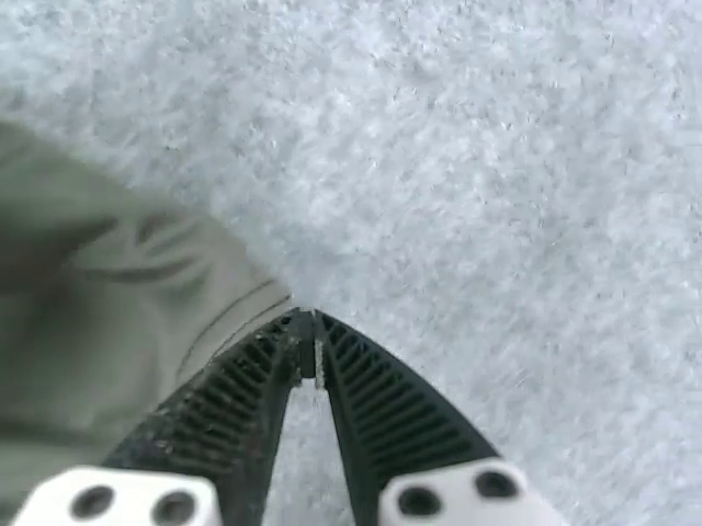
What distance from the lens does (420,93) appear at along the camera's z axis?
0.181 m

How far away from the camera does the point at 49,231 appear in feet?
0.544

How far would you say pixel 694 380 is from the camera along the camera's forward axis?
0.755ft

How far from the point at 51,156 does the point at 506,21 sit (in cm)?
16.4

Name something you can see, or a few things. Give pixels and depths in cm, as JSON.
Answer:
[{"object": "olive shirt", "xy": [99, 297], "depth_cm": 17.8}]

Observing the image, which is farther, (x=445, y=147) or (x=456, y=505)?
(x=445, y=147)

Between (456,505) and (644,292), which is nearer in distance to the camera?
(456,505)

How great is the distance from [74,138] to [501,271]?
0.531 feet

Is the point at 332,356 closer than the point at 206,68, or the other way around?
the point at 332,356

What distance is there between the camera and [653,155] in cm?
20.5

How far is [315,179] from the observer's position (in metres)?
0.178

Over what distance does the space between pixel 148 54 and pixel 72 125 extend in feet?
0.111

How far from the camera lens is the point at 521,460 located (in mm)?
217

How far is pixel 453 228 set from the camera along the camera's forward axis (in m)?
0.192

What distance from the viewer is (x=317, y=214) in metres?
0.180

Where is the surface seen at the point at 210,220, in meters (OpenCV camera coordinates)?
(-0.048, -0.013, 0.177)

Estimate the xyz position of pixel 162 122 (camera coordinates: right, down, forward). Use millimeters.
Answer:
(-60, -44, 165)
